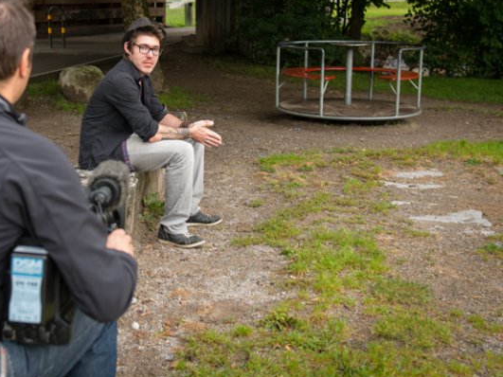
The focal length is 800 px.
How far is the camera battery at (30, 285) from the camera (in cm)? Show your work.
Opposite edges: (32, 246), (27, 323)
Actual size ≈ 19.1 cm
Size in the image = sqrt((32 - 27)^2 + (323 - 246)^2) = 77 px
Depth = focal length * actual size / size in the image = 800 * 19.1 / 77 = 198.4 cm
